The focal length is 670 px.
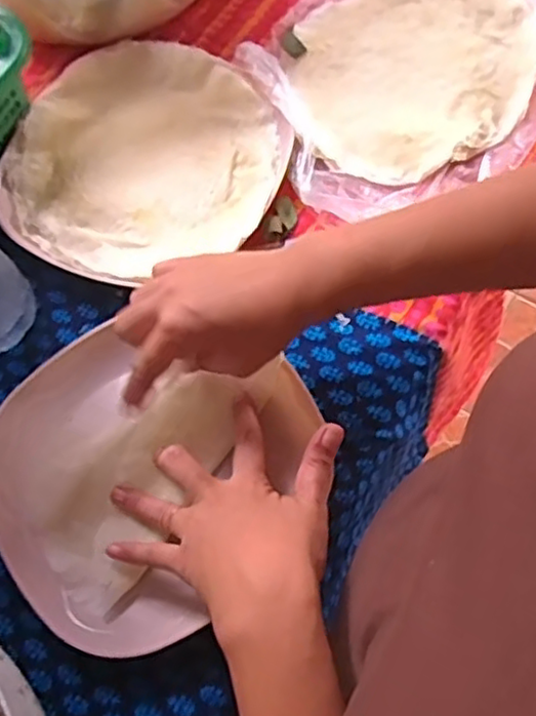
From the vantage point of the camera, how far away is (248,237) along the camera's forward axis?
0.501 metres

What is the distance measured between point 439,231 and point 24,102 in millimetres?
363

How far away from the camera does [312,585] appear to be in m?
0.339

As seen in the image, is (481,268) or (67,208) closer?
(481,268)

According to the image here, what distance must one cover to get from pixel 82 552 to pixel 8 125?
332 mm

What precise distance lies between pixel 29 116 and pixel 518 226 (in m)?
0.395

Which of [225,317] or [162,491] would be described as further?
[162,491]

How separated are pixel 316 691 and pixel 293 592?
0.048 meters

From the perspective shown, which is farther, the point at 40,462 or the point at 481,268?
the point at 40,462

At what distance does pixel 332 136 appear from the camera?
0.544 m

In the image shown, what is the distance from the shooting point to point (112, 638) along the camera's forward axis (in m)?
0.407

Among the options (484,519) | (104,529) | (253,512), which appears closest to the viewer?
(484,519)

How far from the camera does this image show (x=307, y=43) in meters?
0.580

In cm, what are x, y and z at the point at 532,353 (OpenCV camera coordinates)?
(10.2, -0.1, 25.0)

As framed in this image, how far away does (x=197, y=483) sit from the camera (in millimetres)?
406

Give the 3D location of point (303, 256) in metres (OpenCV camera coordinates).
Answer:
(0.023, -0.057, 0.398)

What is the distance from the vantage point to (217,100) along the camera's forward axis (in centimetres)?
56.7

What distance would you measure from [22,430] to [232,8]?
0.411 meters

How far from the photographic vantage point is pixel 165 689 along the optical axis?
1.319ft

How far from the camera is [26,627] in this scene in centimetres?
43.8

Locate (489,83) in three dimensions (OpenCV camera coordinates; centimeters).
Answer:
(17.9, -21.7, 54.0)

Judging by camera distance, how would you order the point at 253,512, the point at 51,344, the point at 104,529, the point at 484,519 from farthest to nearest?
the point at 51,344
the point at 104,529
the point at 253,512
the point at 484,519

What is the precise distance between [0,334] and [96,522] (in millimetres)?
162
